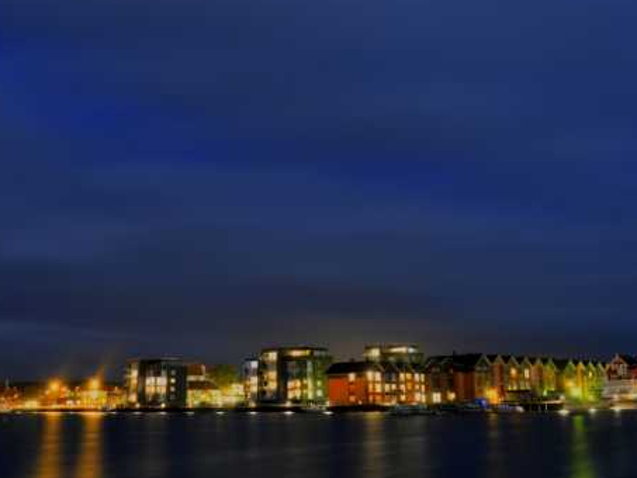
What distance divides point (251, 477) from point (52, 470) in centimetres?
1502

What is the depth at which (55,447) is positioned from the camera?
75.6m

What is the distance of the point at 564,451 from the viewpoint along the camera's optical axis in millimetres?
58550

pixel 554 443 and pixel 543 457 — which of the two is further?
pixel 554 443

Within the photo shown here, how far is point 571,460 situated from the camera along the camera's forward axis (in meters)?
51.5

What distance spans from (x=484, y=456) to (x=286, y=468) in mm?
15247

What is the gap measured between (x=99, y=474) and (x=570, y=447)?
1411 inches

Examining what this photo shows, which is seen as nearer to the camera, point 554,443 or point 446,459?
point 446,459

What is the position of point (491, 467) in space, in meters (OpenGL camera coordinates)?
(10.53, -13.94, -48.56)

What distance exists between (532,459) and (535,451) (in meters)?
6.31

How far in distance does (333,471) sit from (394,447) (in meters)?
20.6

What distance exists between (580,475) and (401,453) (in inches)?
822

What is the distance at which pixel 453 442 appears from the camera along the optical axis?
7464 centimetres

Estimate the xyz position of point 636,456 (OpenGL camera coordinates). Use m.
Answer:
(21.19, -14.52, -53.00)

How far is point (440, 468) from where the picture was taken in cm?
4865

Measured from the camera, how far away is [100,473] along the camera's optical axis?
163ft

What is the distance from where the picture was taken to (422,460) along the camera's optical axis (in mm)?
54862

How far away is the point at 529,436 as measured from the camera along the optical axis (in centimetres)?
7947

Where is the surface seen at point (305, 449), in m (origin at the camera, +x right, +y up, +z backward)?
(-1.06, -17.93, -68.22)

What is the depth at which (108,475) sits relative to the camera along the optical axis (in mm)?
47843
